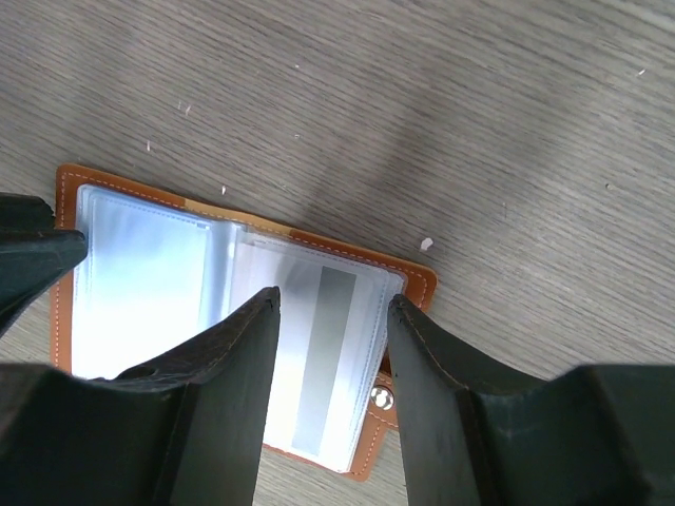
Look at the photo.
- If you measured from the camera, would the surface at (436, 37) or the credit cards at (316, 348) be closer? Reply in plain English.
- The surface at (436, 37) sits closer.
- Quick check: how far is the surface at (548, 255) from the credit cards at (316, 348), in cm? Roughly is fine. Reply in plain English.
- About 9 cm.
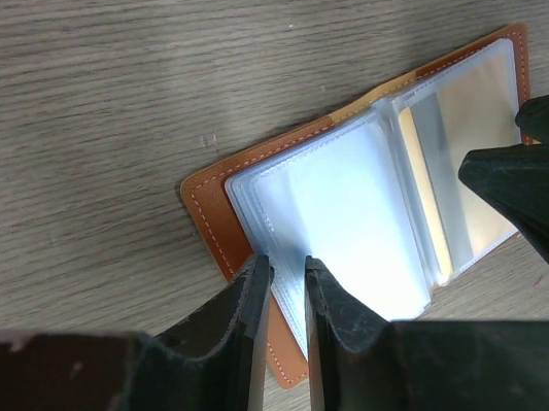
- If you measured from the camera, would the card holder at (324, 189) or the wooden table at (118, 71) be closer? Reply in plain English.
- The wooden table sits closer.
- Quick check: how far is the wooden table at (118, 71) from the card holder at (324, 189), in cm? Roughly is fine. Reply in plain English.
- About 8 cm.
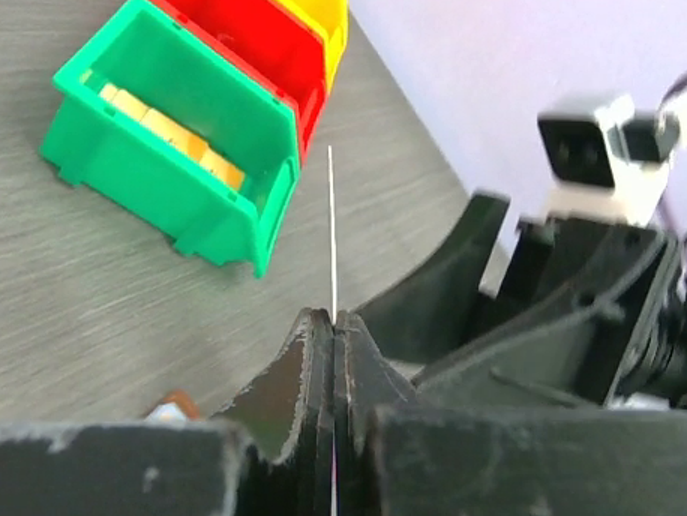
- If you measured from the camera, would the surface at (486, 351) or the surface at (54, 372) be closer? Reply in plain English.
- The surface at (486, 351) sits closer.
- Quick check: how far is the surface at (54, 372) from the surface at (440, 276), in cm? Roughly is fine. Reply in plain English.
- About 22 cm.
